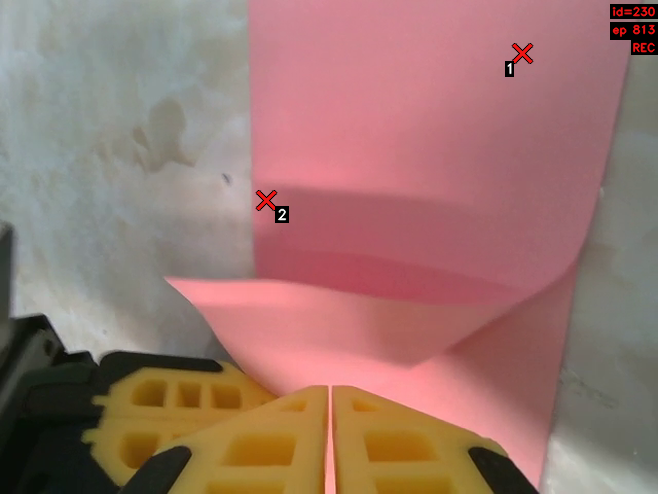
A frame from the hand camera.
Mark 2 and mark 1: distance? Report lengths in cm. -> ~8.3 centimeters
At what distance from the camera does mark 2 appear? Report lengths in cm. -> ~13.5 centimeters
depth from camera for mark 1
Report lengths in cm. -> ~8.4 centimeters
